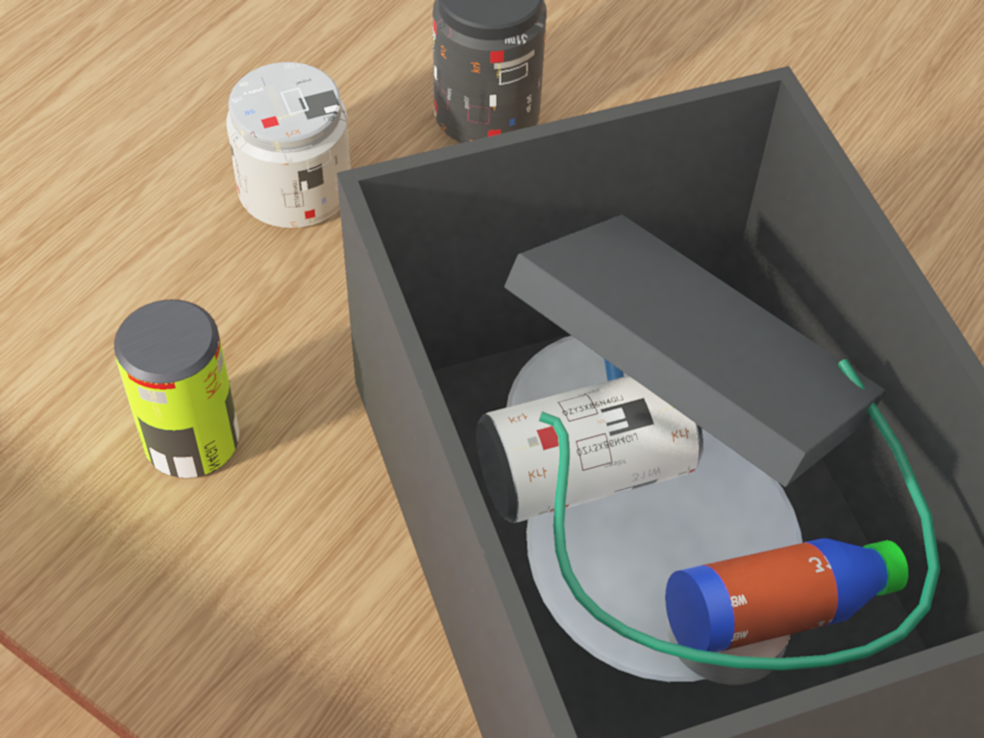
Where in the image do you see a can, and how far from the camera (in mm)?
(602, 447), 873 mm

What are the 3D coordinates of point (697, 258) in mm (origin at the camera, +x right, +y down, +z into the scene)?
(148, -79, 1097)

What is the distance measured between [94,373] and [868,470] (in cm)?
54.3

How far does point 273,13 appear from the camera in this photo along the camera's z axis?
4.311ft

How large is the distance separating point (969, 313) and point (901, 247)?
0.280 m

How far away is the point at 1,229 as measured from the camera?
116.8 cm

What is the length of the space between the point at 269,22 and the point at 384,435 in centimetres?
46.6

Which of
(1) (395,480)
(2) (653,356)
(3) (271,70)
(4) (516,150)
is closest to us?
(2) (653,356)

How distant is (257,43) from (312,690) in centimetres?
59.0

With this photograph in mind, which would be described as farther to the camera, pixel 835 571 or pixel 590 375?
pixel 590 375

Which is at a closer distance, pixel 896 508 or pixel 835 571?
pixel 835 571

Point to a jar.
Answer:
[288,143]

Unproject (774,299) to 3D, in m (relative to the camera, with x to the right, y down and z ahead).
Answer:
(0.198, -0.049, 1.070)

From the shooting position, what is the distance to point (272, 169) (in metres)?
1.116

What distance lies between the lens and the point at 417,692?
0.958 metres

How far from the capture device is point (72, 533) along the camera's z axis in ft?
3.337

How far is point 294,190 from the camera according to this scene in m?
1.134

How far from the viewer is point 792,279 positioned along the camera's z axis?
1.031 metres

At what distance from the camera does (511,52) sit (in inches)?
44.89
